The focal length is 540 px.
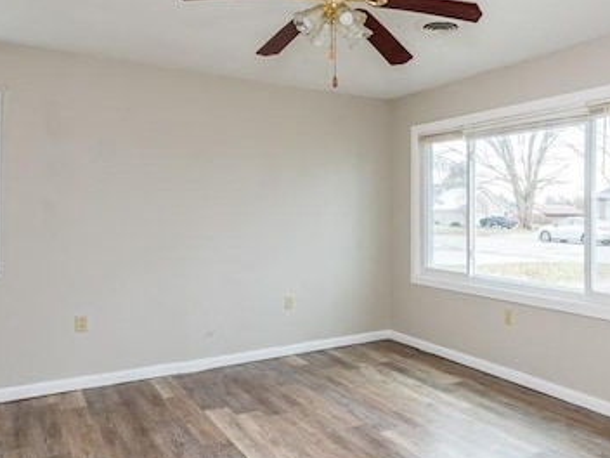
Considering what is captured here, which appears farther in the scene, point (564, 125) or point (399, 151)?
point (399, 151)

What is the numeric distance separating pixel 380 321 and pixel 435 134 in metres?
1.96

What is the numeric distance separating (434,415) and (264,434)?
1067 millimetres

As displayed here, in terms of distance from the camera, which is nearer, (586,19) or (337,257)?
(586,19)

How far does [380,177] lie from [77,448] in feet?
11.3

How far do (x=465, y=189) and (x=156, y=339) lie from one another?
2.86m

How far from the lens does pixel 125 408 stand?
3840 mm

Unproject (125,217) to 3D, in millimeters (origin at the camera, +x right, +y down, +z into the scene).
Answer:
(-1348, -92, 4415)

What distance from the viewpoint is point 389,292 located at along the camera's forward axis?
5.50m

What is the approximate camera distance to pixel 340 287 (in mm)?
5273

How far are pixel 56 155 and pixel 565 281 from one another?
12.4 ft

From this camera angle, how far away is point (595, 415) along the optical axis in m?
3.28

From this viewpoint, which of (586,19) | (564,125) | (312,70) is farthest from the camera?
(312,70)

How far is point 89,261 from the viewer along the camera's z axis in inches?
170

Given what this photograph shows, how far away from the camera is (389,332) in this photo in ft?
18.0

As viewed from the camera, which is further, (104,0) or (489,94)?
(489,94)

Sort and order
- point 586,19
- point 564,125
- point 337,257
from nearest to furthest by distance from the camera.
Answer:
point 586,19 → point 564,125 → point 337,257

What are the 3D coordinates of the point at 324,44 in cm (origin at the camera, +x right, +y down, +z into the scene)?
(14, -121, 353)

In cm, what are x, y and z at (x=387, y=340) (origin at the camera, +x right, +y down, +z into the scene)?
(84, 112, 541)

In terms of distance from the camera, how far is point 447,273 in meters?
4.82

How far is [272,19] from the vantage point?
10.6ft

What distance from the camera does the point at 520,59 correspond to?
3806 mm

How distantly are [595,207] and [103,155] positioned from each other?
11.8 ft
